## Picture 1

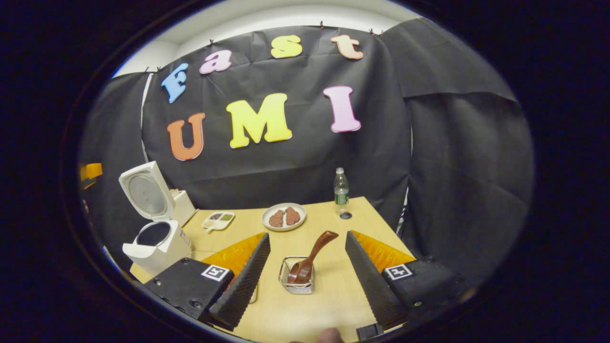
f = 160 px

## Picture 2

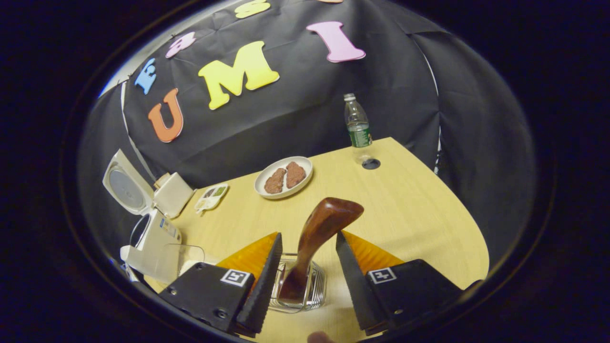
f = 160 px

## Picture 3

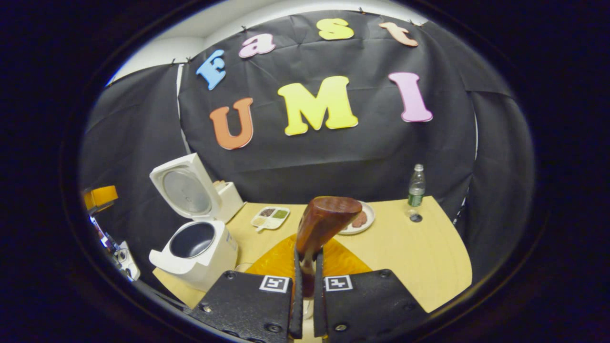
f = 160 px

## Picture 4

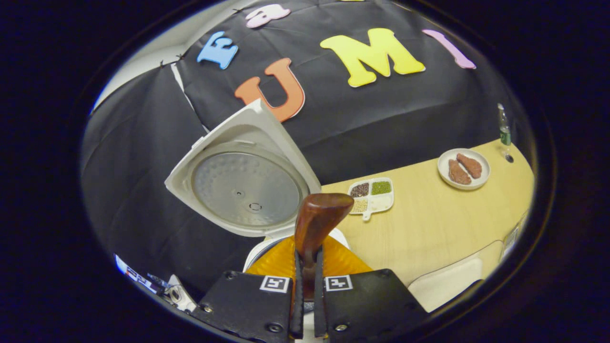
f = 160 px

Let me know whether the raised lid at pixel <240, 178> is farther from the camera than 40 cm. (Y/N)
N
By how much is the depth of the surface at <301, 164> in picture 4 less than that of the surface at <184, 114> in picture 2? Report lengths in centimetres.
36.4 cm
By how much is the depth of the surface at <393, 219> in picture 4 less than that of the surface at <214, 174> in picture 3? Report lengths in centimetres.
50.7 cm
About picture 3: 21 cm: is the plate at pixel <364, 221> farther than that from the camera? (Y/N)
Y
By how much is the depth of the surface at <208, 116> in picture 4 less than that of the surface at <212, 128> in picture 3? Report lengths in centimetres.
19.0 cm
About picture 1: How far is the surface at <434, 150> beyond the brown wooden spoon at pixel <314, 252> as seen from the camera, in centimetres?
32.0 cm
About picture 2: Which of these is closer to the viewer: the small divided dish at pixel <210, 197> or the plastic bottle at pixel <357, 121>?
the plastic bottle
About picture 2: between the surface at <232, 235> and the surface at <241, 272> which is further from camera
the surface at <232, 235>
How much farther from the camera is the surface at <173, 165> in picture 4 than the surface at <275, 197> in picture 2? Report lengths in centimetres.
18.1 cm
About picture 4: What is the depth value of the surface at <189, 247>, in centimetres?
67.2 cm
